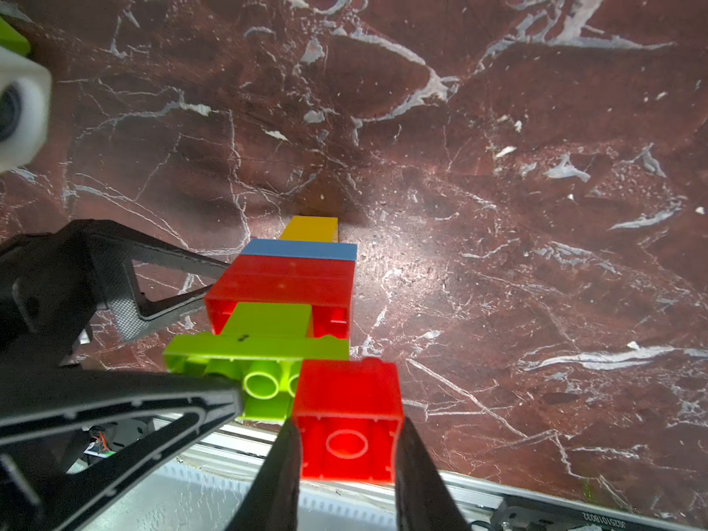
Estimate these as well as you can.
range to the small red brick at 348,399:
3.5 inches.
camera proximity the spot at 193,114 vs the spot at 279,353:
The spot at 279,353.
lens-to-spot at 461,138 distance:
7.2 inches.
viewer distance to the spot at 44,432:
3.1 inches.
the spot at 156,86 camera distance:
7.3 inches.
